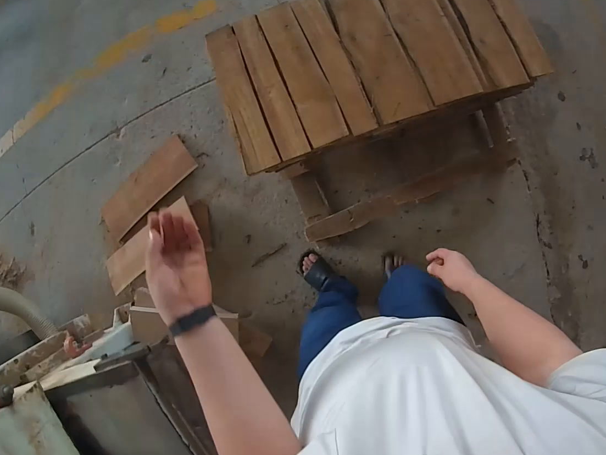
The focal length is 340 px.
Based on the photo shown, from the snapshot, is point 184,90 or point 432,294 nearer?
point 432,294

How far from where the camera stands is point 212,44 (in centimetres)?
97.8

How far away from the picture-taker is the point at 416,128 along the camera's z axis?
1.276m

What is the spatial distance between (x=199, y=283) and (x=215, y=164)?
3.468 feet

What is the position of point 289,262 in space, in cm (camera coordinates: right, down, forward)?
(-5.6, 14.5, 141.4)

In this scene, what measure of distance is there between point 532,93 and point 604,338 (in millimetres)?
1635

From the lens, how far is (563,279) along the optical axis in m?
1.422

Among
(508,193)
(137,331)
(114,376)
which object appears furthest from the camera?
(508,193)

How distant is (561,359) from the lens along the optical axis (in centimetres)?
32.0

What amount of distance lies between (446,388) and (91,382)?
76.6cm

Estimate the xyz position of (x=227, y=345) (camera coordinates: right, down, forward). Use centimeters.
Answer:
(-9.8, 14.4, 39.7)

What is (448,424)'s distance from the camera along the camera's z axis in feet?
0.769

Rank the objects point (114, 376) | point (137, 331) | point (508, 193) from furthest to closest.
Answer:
point (508, 193)
point (137, 331)
point (114, 376)

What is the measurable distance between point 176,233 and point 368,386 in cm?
31.7

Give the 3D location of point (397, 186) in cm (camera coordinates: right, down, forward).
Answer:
(38.0, -17.3, 134.1)

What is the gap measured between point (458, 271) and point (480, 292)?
0.079m

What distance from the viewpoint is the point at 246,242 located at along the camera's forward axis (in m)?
1.403

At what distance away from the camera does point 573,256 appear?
4.615 ft

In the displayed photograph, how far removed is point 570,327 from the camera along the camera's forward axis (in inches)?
56.89

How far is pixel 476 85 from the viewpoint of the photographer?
0.942m

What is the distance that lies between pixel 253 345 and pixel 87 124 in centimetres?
139.1

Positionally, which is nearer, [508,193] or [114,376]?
[114,376]
